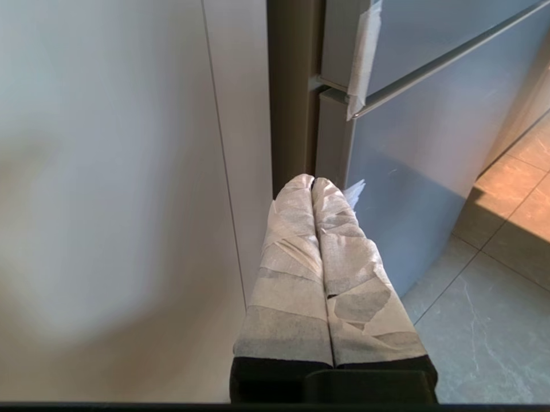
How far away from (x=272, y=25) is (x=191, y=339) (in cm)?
42.1

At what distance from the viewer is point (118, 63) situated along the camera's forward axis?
0.259 m

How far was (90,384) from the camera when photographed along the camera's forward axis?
0.426 m

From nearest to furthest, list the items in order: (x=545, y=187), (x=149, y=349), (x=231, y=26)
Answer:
1. (x=231, y=26)
2. (x=149, y=349)
3. (x=545, y=187)

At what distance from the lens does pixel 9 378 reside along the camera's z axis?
1.102ft

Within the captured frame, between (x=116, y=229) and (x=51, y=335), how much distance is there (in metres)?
0.119

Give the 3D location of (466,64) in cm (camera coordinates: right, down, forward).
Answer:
(26.2, -19.3, 51.1)

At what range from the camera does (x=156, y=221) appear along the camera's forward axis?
1.197 ft

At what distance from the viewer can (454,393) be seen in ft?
3.039

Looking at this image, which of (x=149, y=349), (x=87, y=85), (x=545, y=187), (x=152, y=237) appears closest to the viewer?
(x=87, y=85)

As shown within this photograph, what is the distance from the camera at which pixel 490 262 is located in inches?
47.19

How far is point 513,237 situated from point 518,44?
844mm

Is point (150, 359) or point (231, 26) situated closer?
point (231, 26)

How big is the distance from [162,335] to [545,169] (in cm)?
164.4

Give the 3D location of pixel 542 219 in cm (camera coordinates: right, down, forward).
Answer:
(95.5, 4.8, 132.4)

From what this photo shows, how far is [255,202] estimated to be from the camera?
467 mm

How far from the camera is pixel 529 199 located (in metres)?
1.392

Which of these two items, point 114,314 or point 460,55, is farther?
point 460,55

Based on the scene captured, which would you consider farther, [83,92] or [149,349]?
[149,349]

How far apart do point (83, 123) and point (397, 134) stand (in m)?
0.351

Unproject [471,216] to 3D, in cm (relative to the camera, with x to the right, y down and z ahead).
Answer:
(70.4, 3.6, 134.0)

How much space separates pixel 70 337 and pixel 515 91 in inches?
35.34

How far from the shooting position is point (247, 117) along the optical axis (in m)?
0.378
